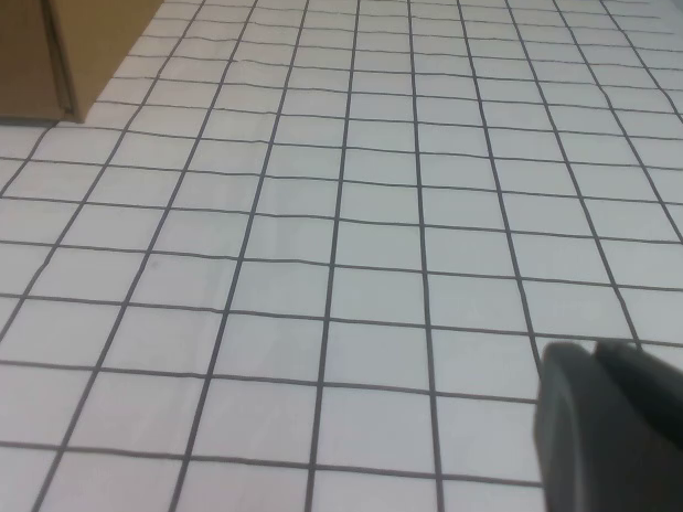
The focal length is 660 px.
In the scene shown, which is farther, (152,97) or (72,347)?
(152,97)

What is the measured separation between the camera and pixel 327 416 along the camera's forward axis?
0.885ft

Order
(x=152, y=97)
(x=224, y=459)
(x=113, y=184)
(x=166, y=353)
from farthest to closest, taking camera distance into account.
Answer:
(x=152, y=97) > (x=113, y=184) > (x=166, y=353) > (x=224, y=459)

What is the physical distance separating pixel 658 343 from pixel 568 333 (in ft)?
0.131

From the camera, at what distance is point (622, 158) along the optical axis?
1.430 feet

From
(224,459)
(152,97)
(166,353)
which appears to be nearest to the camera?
(224,459)

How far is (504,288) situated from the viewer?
1.096 feet

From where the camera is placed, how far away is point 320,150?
427 millimetres

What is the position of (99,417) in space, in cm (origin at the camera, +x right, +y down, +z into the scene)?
(-9.6, 6.4, 26.5)

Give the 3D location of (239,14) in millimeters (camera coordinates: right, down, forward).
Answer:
(-90, -215, 598)

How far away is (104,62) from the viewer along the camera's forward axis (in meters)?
0.476

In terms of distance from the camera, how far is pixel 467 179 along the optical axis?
16.12 inches

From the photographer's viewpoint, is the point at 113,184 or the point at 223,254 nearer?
the point at 223,254

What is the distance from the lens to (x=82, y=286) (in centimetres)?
32.3

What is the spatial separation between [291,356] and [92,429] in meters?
0.085

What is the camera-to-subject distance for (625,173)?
0.422 meters

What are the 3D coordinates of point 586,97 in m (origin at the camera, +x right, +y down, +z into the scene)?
(0.181, -0.118, 0.501)

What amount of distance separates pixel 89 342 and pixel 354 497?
13.6 centimetres

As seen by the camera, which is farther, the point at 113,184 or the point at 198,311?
the point at 113,184

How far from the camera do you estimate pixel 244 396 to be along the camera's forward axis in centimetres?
27.5

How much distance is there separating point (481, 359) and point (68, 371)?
17.8 centimetres

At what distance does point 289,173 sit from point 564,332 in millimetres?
185

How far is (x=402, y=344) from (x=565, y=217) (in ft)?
0.468
